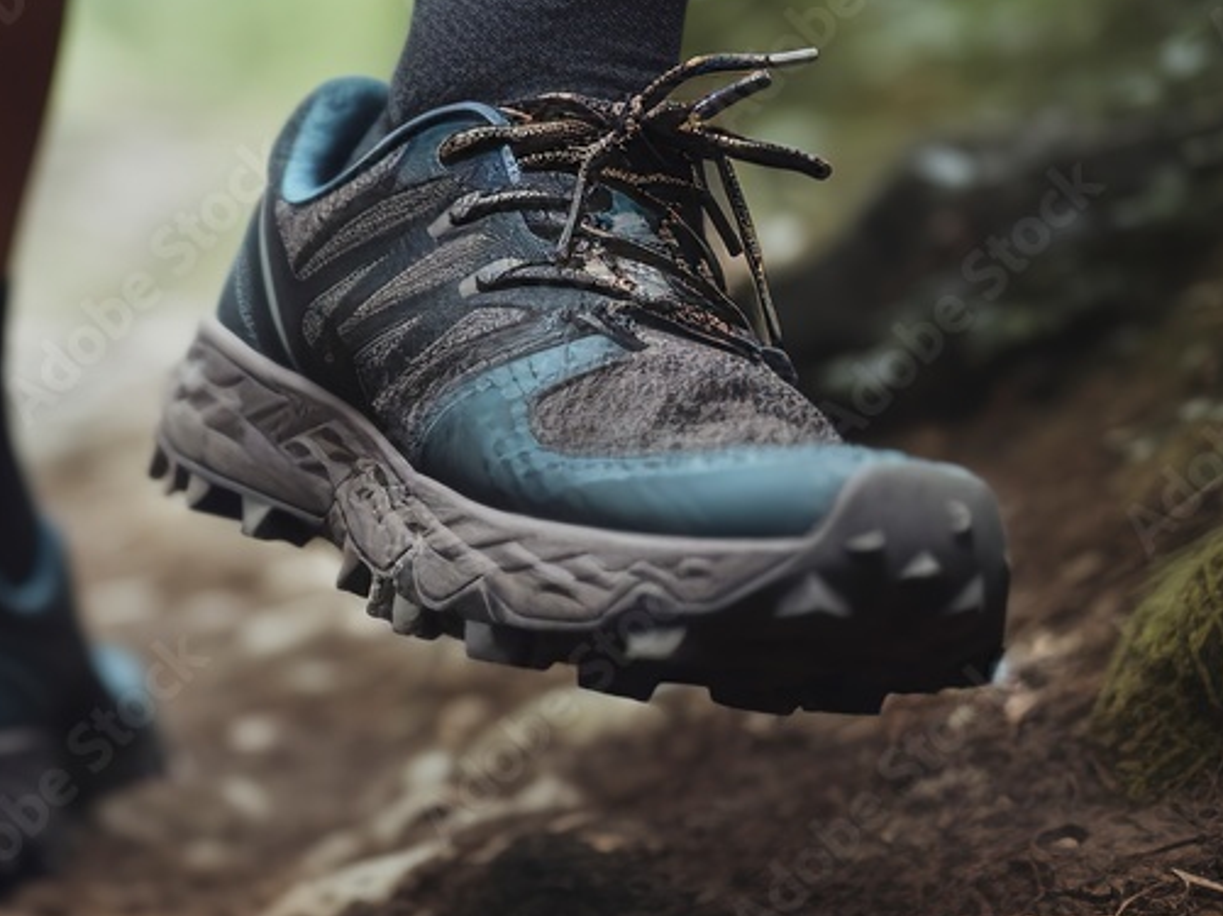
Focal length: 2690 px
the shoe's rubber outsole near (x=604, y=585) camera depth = 69.9 cm
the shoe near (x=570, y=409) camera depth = 73.8 cm
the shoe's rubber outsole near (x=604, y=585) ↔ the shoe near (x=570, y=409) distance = 5.9 cm
